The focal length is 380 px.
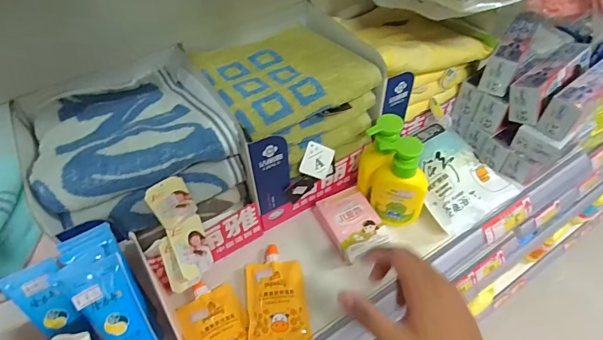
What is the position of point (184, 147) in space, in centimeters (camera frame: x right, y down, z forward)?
(-11.6, -2.2, 37.9)

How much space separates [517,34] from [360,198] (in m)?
0.328

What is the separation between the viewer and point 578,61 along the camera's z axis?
0.554 m

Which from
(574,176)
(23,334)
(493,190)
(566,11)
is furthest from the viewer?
(574,176)

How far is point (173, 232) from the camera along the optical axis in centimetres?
43.6

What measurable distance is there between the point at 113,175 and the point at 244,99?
0.517 ft

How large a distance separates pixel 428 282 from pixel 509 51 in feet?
1.187

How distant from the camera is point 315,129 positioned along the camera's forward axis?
465 millimetres

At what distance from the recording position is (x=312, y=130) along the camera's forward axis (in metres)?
0.464

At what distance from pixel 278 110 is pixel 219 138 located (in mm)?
73

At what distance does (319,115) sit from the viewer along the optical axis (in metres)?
0.455

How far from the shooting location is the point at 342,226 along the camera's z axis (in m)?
0.512

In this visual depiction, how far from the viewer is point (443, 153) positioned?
541 millimetres

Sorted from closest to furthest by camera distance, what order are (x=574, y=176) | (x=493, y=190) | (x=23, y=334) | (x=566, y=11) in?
(x=23, y=334), (x=566, y=11), (x=493, y=190), (x=574, y=176)

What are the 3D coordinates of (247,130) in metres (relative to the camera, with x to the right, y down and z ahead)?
(-0.059, -0.043, 0.413)

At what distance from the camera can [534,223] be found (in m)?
0.864

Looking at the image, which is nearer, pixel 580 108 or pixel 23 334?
pixel 23 334

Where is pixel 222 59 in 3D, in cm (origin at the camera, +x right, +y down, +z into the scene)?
(-10.1, -14.2, 49.1)

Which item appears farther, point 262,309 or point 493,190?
point 493,190

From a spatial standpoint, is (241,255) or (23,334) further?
(241,255)

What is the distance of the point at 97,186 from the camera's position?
1.171ft

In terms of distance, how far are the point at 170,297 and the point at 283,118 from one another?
0.855ft

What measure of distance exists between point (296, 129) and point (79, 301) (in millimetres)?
272
